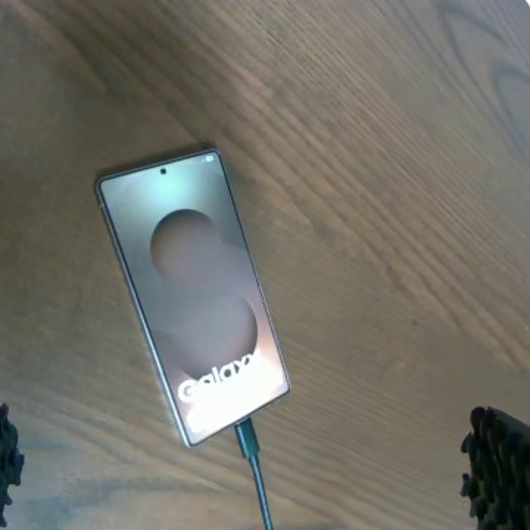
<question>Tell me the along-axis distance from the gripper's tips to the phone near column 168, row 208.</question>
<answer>That'd be 7.4in.</answer>
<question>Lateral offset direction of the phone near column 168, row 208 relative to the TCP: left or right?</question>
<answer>Going by the photo, left.</answer>
